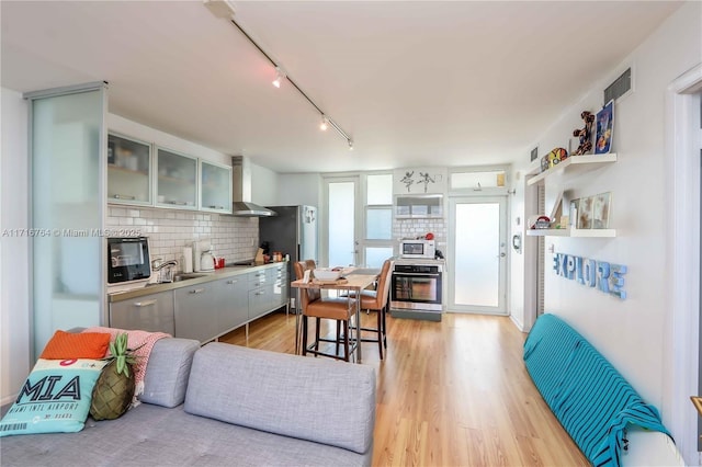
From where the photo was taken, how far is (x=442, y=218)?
534cm

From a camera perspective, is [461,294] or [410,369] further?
[461,294]

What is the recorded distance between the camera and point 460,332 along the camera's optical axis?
14.2 feet

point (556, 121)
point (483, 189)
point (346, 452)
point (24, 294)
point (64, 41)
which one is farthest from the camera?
point (483, 189)

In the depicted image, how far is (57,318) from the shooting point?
2.44 metres

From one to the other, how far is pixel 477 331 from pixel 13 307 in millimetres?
4911

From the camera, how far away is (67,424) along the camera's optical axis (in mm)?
1402

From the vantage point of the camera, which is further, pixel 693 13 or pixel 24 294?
pixel 24 294

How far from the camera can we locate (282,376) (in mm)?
1519

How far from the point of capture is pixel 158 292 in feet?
9.21

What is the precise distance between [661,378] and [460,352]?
6.94 ft

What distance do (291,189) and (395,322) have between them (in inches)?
124

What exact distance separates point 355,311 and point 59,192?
8.83 feet

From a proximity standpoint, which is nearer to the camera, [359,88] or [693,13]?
[693,13]

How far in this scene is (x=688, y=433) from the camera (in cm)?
151

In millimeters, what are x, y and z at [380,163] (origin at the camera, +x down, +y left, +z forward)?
(-1162, -485, 5152)

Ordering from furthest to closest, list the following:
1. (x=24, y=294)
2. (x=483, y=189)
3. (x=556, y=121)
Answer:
(x=483, y=189), (x=556, y=121), (x=24, y=294)

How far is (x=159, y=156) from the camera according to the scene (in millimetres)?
3260

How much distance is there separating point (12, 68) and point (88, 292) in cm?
162

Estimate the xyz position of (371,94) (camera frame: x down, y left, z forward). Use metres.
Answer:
(-1.13, -0.17, 2.52)

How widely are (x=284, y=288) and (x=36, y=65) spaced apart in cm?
388

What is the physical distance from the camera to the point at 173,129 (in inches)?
134

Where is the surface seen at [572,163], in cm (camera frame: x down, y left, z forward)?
(-48, -153, 213)
